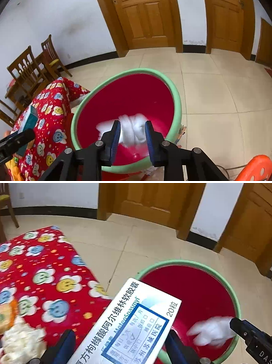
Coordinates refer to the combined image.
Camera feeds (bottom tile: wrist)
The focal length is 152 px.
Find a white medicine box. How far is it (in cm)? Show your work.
Pixel: (125, 343)
Opposite edges: (98, 319), (157, 356)
Apparent size = √((157 − 98)² + (356 − 319)²) = 70 px
Actual size ≈ 4.7 cm
Depth = focal length × actual size / apparent size = 152 × 4.7 / 70 = 10.2 cm
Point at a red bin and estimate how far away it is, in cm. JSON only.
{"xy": [199, 302], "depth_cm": 36.8}
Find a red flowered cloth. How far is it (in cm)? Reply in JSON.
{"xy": [25, 277], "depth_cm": 21.9}
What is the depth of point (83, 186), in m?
1.241
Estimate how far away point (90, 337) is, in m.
0.097
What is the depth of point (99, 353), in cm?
9.2
